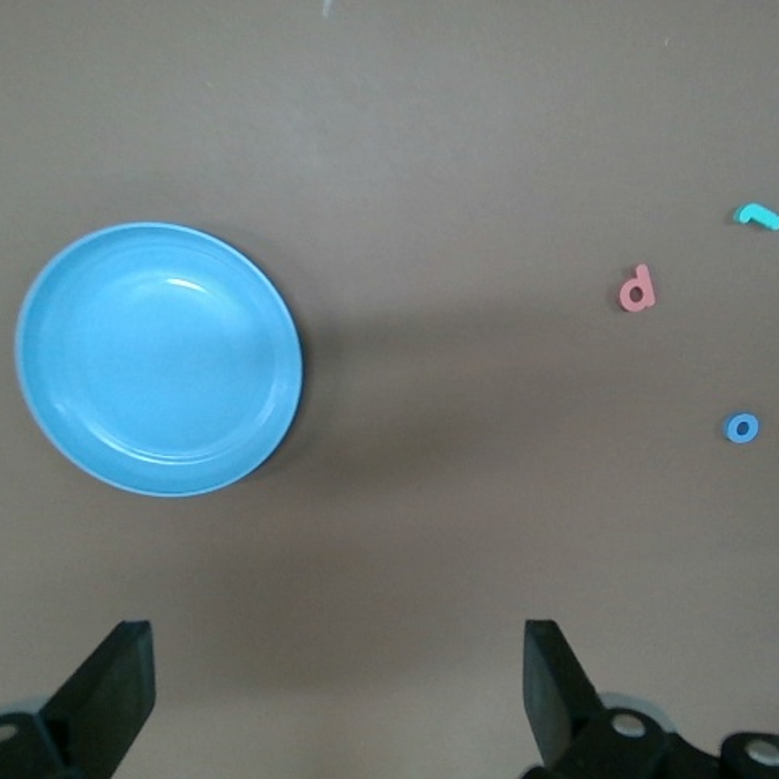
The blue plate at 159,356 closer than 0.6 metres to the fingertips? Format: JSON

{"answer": true}

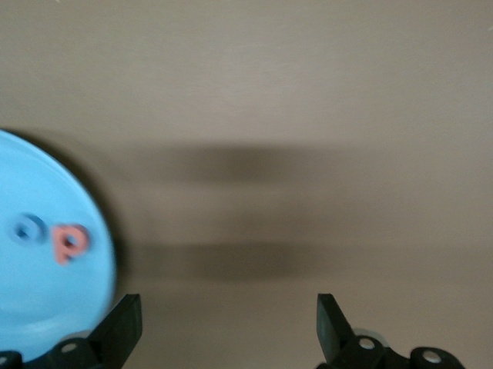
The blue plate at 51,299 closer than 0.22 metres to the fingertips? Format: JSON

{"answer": true}

